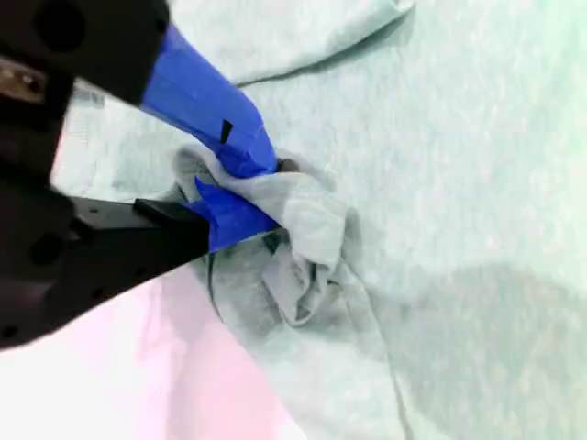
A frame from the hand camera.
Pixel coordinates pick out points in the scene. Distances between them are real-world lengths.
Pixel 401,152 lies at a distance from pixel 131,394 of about 19 cm.
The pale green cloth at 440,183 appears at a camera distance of 12 cm.
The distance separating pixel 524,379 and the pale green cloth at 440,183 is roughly 6 cm.
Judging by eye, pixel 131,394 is 20 cm from the camera.
